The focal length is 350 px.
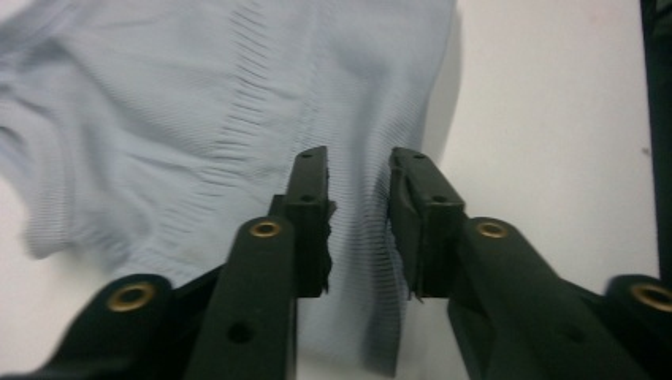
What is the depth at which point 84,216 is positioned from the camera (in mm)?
162

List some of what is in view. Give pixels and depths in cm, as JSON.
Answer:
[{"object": "ribbed cloth", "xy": [197, 119], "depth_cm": 16.3}]

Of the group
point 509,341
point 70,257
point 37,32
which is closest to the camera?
point 509,341

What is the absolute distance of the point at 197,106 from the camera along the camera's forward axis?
0.542 feet

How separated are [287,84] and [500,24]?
11.7 cm

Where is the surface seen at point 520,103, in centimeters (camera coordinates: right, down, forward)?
(8.6, -4.1, 16.0)

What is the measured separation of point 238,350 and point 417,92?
0.385 feet

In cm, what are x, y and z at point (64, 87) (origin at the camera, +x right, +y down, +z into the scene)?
(-15.2, -5.7, 19.1)

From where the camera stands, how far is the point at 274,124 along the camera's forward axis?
15.3 centimetres

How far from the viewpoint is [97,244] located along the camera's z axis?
0.505ft

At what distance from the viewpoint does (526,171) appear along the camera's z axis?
5.81 inches

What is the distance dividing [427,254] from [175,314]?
0.054 metres

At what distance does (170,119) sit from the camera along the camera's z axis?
6.56 inches

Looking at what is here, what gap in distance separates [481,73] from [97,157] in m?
0.197

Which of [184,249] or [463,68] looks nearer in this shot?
[184,249]

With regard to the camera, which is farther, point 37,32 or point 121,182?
point 37,32

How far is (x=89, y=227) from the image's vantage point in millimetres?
159

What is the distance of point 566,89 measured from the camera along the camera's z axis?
0.159m
